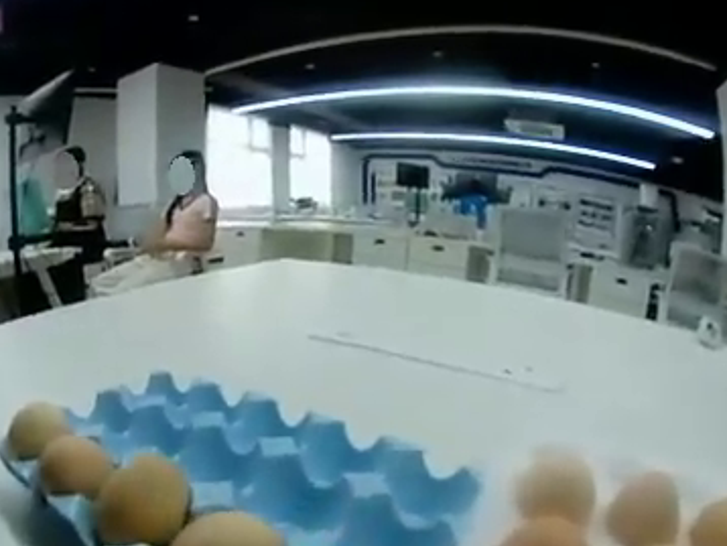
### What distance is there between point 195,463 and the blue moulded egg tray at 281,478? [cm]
4.8 centimetres.

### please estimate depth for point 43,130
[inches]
54.9 inches.

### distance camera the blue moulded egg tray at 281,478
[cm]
17.6 centimetres.

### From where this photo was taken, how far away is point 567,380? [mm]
415 millimetres.

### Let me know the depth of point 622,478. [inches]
6.3 inches.

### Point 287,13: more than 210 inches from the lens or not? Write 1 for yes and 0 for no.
0

